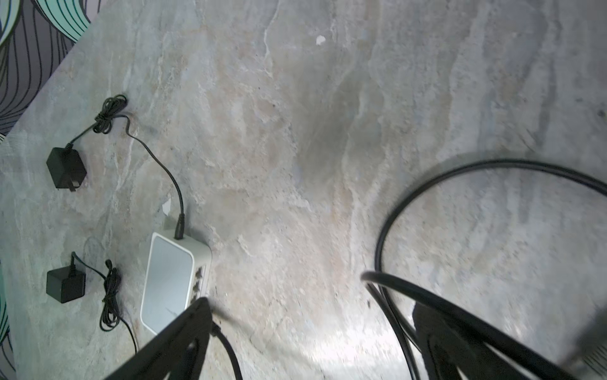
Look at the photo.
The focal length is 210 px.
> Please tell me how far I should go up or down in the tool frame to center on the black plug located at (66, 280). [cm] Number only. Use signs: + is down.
17.0
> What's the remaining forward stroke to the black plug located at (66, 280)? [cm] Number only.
16.6
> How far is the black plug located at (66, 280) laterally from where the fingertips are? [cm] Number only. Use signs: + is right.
-36.2
